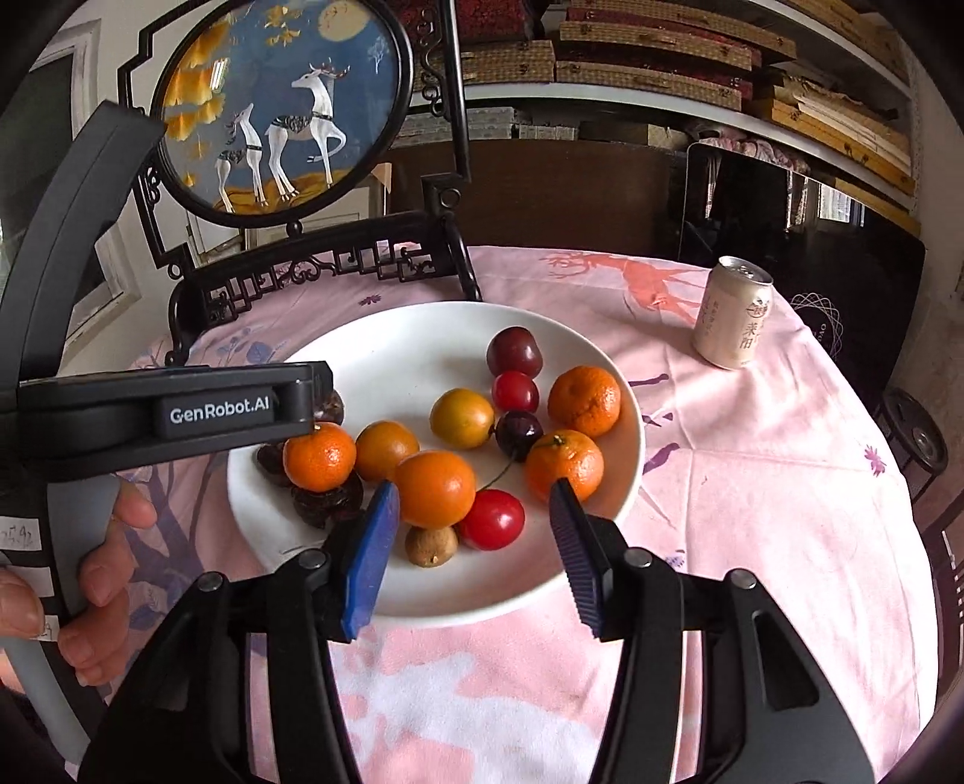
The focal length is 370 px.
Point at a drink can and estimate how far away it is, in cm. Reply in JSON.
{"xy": [738, 298], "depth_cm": 24.1}
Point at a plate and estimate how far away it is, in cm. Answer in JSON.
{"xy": [393, 363], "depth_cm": 29.5}
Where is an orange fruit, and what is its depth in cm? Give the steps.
Location: (584, 395)
Edge pixels: (552, 386), (619, 412)
Apparent span = sqrt((619 - 552)^2 + (412 - 386)^2) = 72 px
Actual span ≈ 4.3 cm
Depth = focal length * actual span / apparent span = 370 * 4.3 / 72 = 22.1 cm
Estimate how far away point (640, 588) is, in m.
0.065
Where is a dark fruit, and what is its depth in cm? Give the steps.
Location: (513, 350)
Edge pixels: (487, 350), (540, 353)
Apparent span = sqrt((540 - 487)^2 + (353 - 350)^2) = 53 px
Actual span ≈ 3.7 cm
Depth = focal length * actual span / apparent span = 370 * 3.7 / 53 = 25.8 cm
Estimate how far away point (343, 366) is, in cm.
28.7
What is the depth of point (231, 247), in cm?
114.6
